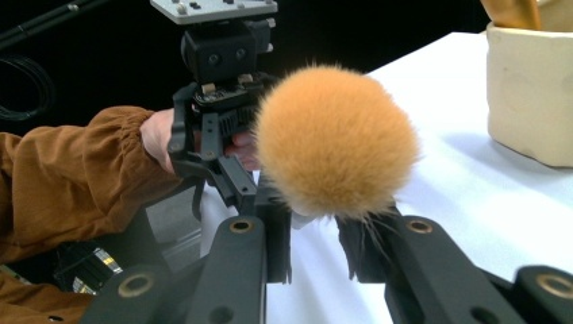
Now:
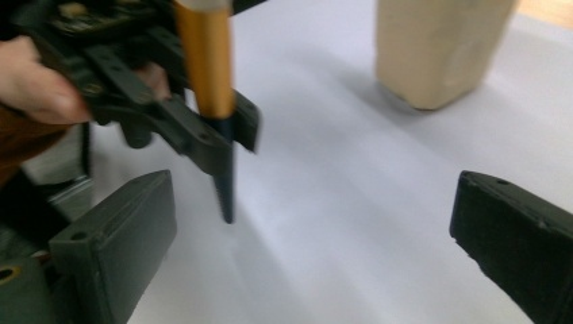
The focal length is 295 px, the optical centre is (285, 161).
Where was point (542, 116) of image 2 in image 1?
out of view
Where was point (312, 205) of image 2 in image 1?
hidden
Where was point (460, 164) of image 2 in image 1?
out of view
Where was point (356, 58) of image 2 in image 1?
[464, 119]
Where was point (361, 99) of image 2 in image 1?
[475, 158]
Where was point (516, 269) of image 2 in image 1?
on the gripper
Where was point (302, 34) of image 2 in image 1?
[402, 101]
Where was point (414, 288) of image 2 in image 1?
out of view
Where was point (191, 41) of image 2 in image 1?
moved
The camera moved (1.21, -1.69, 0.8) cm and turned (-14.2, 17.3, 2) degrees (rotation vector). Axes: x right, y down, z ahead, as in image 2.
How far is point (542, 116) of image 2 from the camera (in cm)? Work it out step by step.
In image 1: out of view, so can't triangulate
Depth ≈ 24.0 cm
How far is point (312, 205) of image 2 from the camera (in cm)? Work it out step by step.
In image 1: hidden, so can't triangulate
Depth ≈ 23.4 cm
